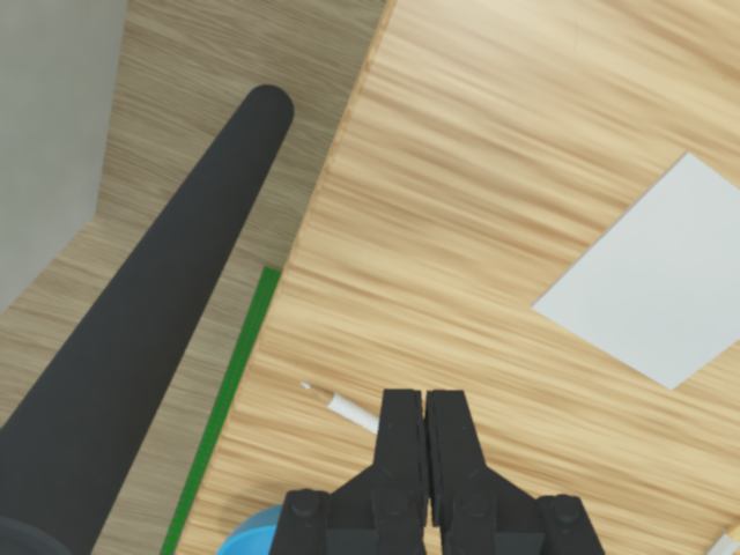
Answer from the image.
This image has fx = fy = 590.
- Is 30 cm more than the distance from the fingertips to the tile?
A) No
B) Yes
- B) Yes
- From the tips of the fingers, how far forward along the approach axis is point (28,422)?
A) 11.7 cm
B) 25.7 cm
C) 7.9 cm
D) 17.3 cm
- D) 17.3 cm
- Are the gripper fingertips closer than 30 cm to point (479,219)?
A) No
B) Yes
- B) Yes
